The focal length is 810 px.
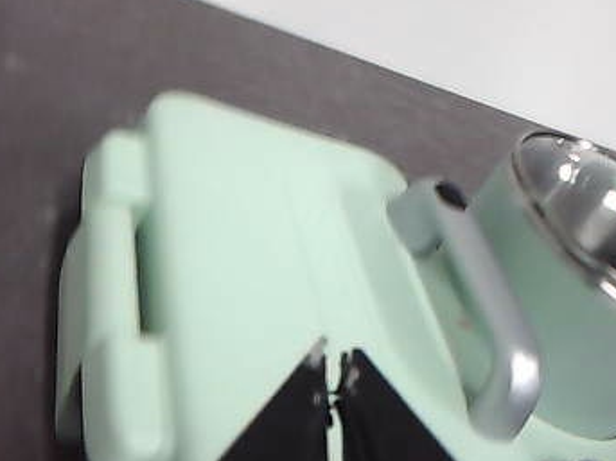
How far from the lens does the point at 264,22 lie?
780 millimetres

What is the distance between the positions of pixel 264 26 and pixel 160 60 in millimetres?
171

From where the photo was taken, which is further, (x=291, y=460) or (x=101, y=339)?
(x=101, y=339)

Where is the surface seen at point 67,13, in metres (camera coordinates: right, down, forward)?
(-0.182, -0.165, 0.616)

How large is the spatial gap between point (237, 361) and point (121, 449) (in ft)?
0.18

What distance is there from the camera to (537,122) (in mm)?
942

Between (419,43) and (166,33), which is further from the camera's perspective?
(419,43)

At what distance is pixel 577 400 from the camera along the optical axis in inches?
16.99

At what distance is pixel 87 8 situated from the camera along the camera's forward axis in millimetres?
636

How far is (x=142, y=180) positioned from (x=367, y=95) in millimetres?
418

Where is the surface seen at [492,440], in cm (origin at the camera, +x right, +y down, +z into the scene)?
(8.0, 9.0, 35.6)

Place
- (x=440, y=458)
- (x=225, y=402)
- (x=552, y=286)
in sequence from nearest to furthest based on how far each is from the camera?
(x=440, y=458)
(x=225, y=402)
(x=552, y=286)

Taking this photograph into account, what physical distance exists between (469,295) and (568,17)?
1.913ft

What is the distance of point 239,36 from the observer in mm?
729

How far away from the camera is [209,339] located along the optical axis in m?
0.32

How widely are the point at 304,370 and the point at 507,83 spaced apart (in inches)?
33.03

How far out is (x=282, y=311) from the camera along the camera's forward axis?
351 mm

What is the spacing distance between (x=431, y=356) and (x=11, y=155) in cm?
26.7

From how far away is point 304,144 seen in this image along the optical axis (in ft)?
1.52

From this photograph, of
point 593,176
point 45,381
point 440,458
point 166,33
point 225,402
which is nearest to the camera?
point 440,458

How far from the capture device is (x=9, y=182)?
458 millimetres

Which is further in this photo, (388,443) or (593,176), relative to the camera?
(593,176)

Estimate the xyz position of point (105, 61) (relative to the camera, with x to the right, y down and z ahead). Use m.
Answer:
(-0.147, -0.123, 0.593)
